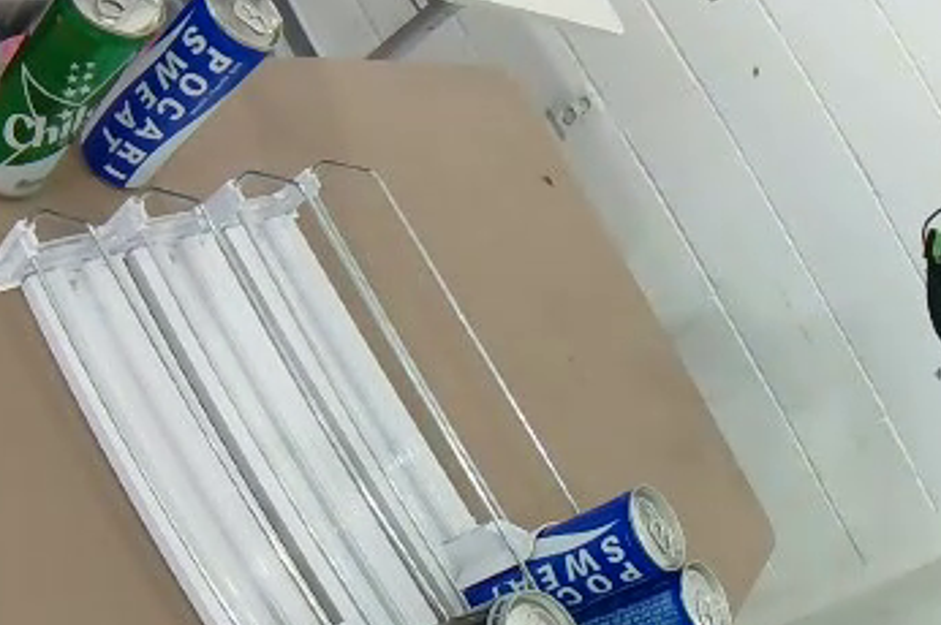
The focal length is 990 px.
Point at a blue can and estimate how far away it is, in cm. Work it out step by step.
Pixel: (607, 550)
Edges: (556, 522), (591, 604)
Apparent size = sqrt((591 - 556)^2 + (604 - 522)^2) = 89 px
Real size: about 5.1 cm
Distance from the camera = focal length * real size / apparent size = 990 * 5.1 / 89 = 56.7 cm
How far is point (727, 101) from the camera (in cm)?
183.4
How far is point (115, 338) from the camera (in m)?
0.456
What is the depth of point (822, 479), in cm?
194.4
